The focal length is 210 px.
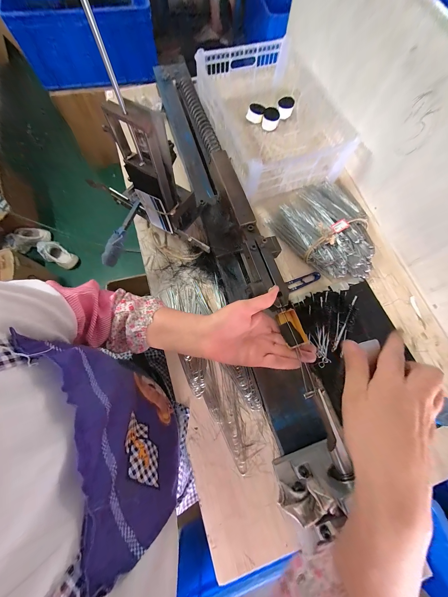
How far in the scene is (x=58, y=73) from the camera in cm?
99.0

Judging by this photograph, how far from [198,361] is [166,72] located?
808 mm

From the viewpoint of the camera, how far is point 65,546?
134 mm

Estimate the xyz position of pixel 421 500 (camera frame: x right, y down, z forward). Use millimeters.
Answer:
(142, 145, 147)

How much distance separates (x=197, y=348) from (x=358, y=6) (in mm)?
741

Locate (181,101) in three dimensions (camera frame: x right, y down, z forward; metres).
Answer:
(-0.117, -0.547, 0.569)

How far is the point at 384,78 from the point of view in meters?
0.42

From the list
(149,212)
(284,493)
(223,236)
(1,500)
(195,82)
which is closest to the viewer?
(1,500)

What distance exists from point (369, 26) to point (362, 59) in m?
0.05

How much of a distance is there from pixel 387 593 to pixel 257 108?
0.84m

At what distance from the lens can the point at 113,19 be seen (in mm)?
932

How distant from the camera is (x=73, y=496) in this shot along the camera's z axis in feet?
0.49

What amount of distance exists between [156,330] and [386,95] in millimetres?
650

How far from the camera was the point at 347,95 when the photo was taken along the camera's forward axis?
516mm

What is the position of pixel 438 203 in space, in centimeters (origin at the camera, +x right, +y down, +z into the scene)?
(43.5, -19.3, 41.5)

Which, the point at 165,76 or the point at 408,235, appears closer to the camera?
the point at 408,235

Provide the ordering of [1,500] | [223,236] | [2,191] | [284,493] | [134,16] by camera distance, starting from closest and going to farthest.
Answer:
[1,500]
[284,493]
[223,236]
[134,16]
[2,191]

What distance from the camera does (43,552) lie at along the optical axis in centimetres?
12.6

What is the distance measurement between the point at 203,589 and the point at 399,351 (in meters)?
0.57

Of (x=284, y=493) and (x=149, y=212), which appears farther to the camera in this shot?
(x=149, y=212)

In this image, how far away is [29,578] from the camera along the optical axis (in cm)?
11.7

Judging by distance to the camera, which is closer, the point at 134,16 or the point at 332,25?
the point at 332,25

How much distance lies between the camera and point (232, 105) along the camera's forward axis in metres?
0.65
